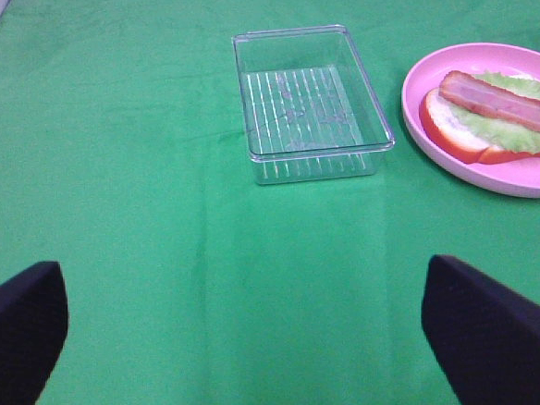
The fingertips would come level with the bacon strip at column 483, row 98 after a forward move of 36.1 cm.
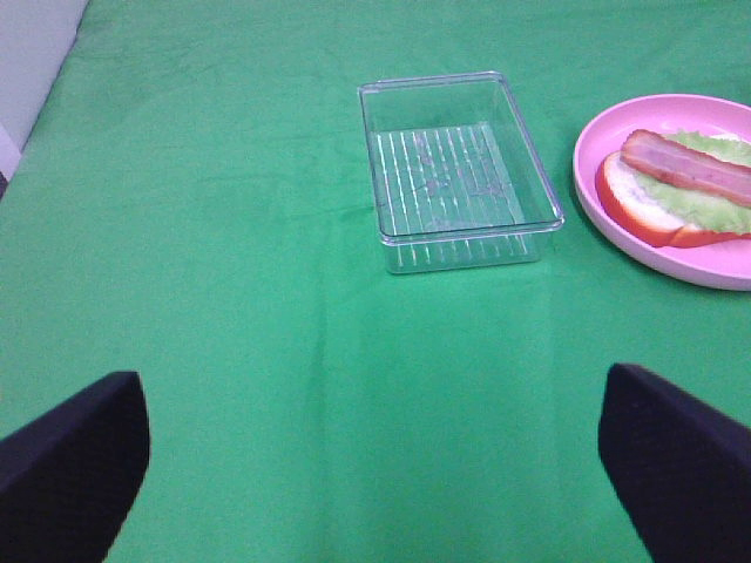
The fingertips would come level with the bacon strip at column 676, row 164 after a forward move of 36.1 cm.
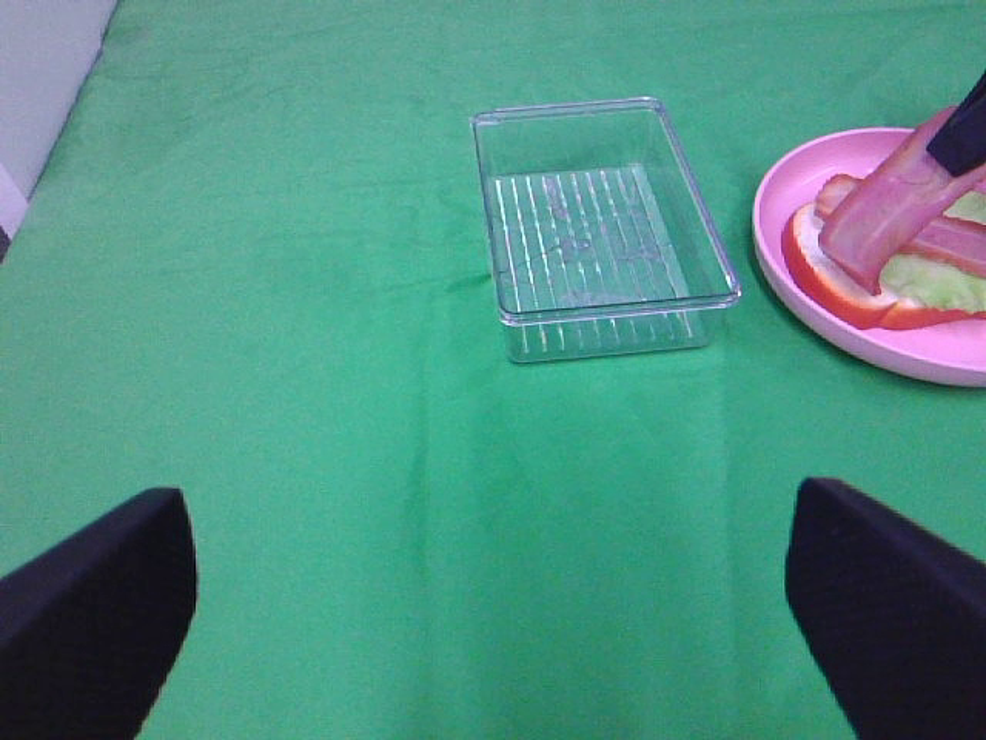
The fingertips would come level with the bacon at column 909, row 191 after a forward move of 31.0 cm.
